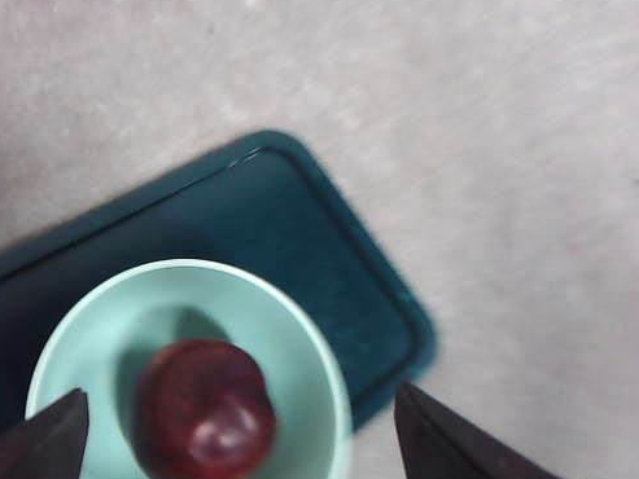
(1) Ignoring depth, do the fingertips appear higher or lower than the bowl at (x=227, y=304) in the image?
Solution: Lower.
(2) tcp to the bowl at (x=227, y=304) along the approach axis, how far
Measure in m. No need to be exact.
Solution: 0.14 m.
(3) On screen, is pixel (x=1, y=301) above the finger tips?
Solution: Yes.
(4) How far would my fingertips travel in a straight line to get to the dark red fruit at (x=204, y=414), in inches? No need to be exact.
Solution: 4 in.
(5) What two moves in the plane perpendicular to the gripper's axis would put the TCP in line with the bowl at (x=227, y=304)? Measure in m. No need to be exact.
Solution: 0.01 m to the left; 0.04 m down.
